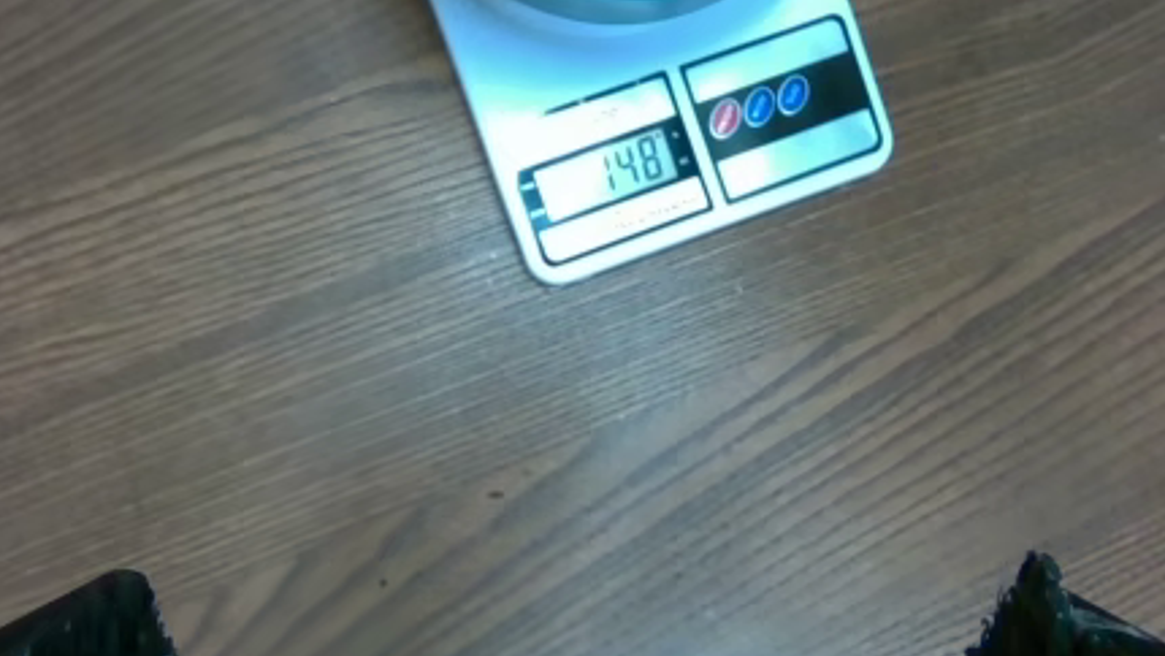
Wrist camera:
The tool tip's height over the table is 24.6 cm.
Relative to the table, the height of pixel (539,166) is 1.7 cm.
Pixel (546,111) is 1.9 cm above the table.
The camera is 34.3 cm above the table.
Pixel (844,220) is 0.0 cm above the table.
